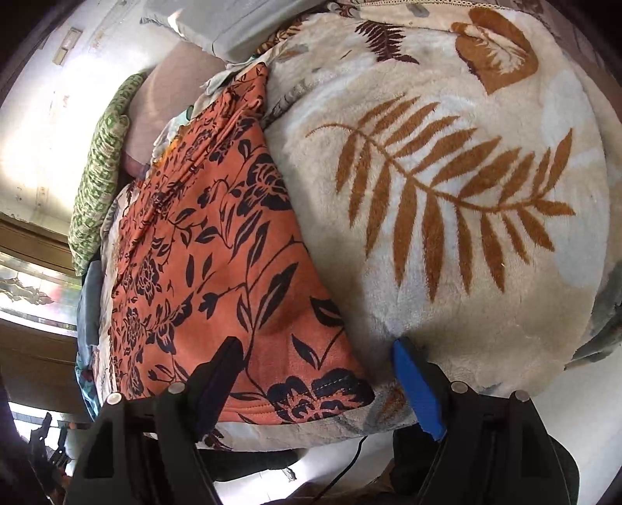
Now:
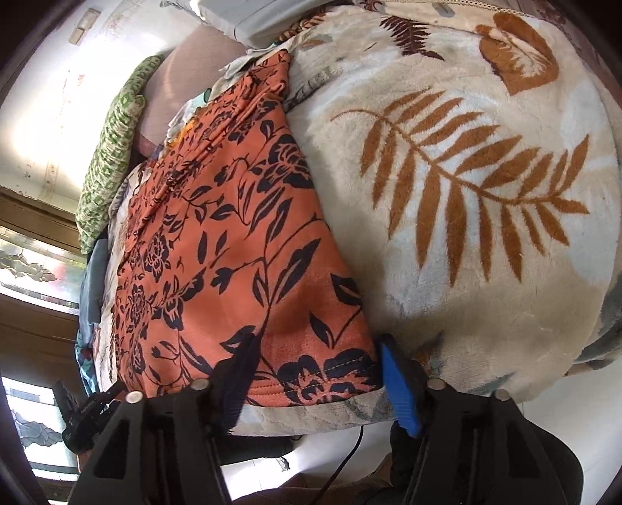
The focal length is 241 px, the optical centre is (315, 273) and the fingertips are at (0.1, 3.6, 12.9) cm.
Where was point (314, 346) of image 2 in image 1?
[299, 367]
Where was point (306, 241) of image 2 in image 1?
[284, 265]
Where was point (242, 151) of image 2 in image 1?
[222, 172]
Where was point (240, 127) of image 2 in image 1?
[220, 146]
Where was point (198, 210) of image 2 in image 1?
[183, 233]
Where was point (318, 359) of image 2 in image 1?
[305, 380]
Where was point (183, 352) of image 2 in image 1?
[178, 375]
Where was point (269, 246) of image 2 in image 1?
[250, 271]
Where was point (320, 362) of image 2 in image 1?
[307, 382]
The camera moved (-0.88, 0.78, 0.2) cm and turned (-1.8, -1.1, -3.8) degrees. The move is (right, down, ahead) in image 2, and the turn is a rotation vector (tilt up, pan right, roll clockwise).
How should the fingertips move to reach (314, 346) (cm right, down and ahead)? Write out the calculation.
In image 1: (299, 367)
Lens distortion: too large to triangulate
Estimated depth ≈ 12.1 cm
Right of the camera = (x − centre x) × depth ÷ focal length = (314 − 315) × 12.1 ÷ 241 = -0.1 cm
Down from the camera = (y − centre y) × depth ÷ focal length = (346 − 273) × 12.1 ÷ 241 = 3.7 cm
From the fingertips = (right, down, depth) − fingertips = (-0.1, 3.7, 12.1) − (0.1, 3.6, 12.9) = (-0.2, 0.1, -0.8) cm
Would the fingertips close on that exact spot? yes
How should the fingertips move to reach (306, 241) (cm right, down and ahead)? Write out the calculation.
In image 1: (284, 265)
Lens distortion: small
Corrected for the turn = (284, 265) rotated by (1.8, 1.1, 3.8) degrees = (289, 256)
Shift in x = 289 − 306 = -17 px
Pixels from centre = 289 − 315 = -26 px
Depth = (focal length × move right − pixels from centre × move ahead) ÷ shift = (241 × (-0.88) − (-26) × 0.2) ÷ (-17) = (-212.08 − (-5.2)) ÷ (-17) = -206.88 ÷ (-17) = 12.2 cm
Right of the camera = (x − centre x) × depth ÷ focal length = (306 − 315) × 12.2 ÷ 241 = -0.5 cm
Down from the camera = (y − centre y) × depth ÷ focal length = (241 − 273) × 12.2 ÷ 241 = -1.6 cm
From the fingertips = (right, down, depth) − fingertips = (-0.5, -1.6, 12.2) − (0.1, 3.6, 12.9) = (-0.6, -5.2, -0.7) cm
Would the fingertips close on that exact spot? no
